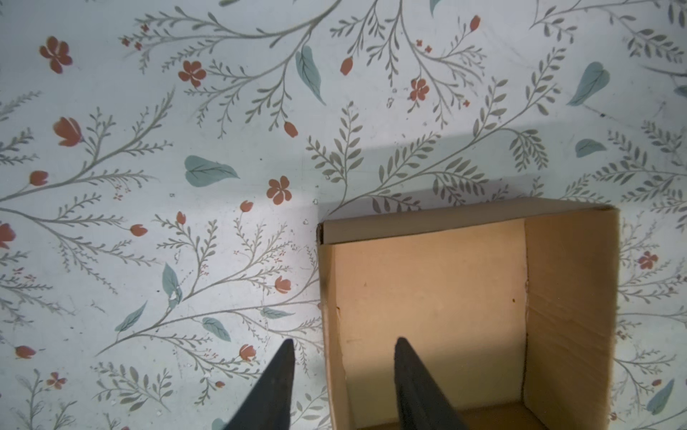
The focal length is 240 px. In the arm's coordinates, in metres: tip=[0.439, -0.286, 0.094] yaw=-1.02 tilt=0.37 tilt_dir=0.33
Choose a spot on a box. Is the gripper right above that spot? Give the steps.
Box: at (492, 281)
Going straight down, the gripper lands at: (334, 281)
Gap right in the image ≈ 0.115 m
Gap up in the image ≈ -0.002 m
Image right, in the arm's axes = (cos(yaw), sin(yaw)) = (cos(-1.02), sin(-1.02)) = (0.523, -0.852)
Image up, in the arm's axes = (-sin(yaw), cos(yaw)) = (0.852, 0.523)
Move = gap right × image right + gap up × image up = 0.115 × (0.523, -0.852) + (-0.002) × (0.852, 0.523) = (0.058, -0.099) m
New position = tip + move = (0.439, -0.286) + (0.058, -0.099) = (0.497, -0.385) m
Length of the move = √(0.058² + (-0.099)²) = 0.115 m
Lined up (within 0.02 m)? 0.115 ≥ 0.02, so no
